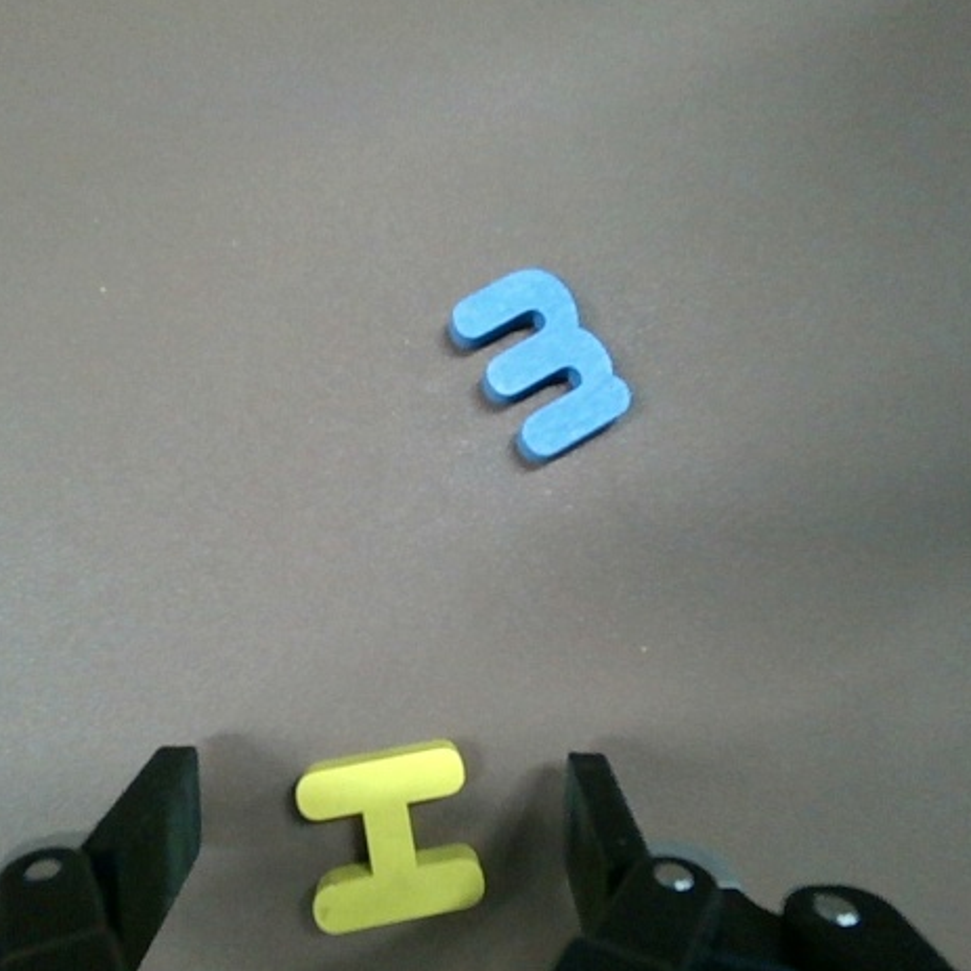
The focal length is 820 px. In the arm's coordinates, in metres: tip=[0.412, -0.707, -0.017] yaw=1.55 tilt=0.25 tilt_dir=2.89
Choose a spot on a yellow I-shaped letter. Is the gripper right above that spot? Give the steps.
Yellow I-shaped letter: pixel (410, 883)
Going straight down, the gripper lands at: (381, 807)
Error right in the picture ≈ 0.005 m
Error up in the picture ≈ -0.011 m
Picture right, in the arm's axes = (cos(yaw), sin(yaw)) = (cos(1.55), sin(1.55)) = (0.021, 1.000)
Picture up, in the arm's axes = (-sin(yaw), cos(yaw)) = (-1.000, 0.021)
Move = error right × picture right + error up × picture up = 0.005 × (0.021, 1.000) + (-0.011) × (-1.000, 0.021) = (0.011, 0.005) m
Goal = tip + move = (0.412, -0.707) + (0.011, 0.005) = (0.423, -0.702) m
Length of the move = √(0.011² + 0.005²) = 0.012 m
Lined up (within 0.02 m)? 0.012 < 0.02, so yes
